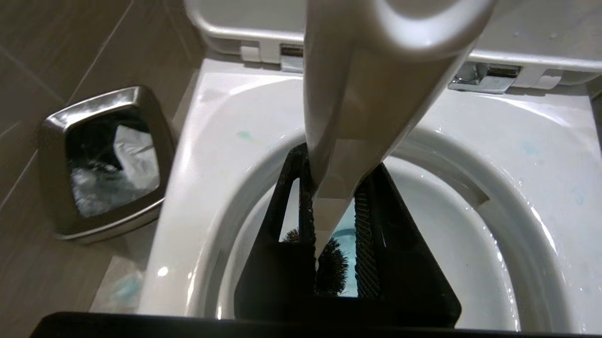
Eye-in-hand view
Give me the range from the camera to the spot at (2,162). Answer: 41.6cm
Give me the range from the camera to the bowl @ (470,244). Answer: 30.7cm
Give me the range from the camera to the spot at (567,184). Answer: 26.6cm
Give me the range from the camera to the spot at (512,245). Answer: 28.0cm
Give me the range from the camera to the spot at (160,134). Answer: 43.5cm
Give me the range from the camera to the spot at (205,265). Answer: 23.9cm
